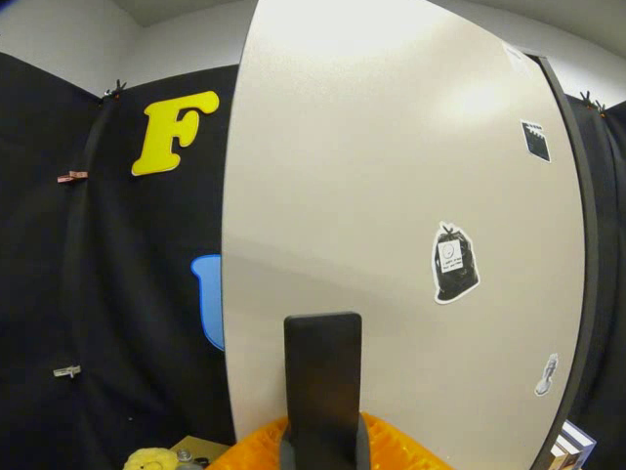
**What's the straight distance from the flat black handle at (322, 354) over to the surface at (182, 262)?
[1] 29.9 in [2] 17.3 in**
[1]

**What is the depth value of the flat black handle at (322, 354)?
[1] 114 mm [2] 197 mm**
[1]

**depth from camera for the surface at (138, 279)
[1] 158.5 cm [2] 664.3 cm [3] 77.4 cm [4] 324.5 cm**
[3]

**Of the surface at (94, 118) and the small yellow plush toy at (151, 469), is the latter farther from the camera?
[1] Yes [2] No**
[2]

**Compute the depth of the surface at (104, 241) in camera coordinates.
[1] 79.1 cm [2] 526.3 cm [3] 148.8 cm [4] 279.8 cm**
[1]

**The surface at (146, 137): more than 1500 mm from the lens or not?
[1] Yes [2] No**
[2]

